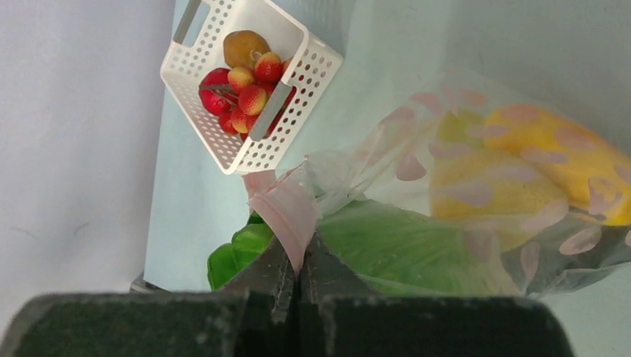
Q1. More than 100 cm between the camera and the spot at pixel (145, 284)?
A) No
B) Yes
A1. A) No

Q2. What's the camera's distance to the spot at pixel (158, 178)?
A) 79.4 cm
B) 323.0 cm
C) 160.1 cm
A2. A) 79.4 cm

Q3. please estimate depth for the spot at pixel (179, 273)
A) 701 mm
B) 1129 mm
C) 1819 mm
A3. A) 701 mm

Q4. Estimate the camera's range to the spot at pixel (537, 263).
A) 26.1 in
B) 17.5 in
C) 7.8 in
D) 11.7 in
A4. D) 11.7 in

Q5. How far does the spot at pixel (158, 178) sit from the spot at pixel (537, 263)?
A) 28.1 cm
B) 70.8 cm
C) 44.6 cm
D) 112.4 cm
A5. B) 70.8 cm

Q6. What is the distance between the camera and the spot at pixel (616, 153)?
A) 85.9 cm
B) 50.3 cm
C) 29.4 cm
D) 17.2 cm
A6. C) 29.4 cm

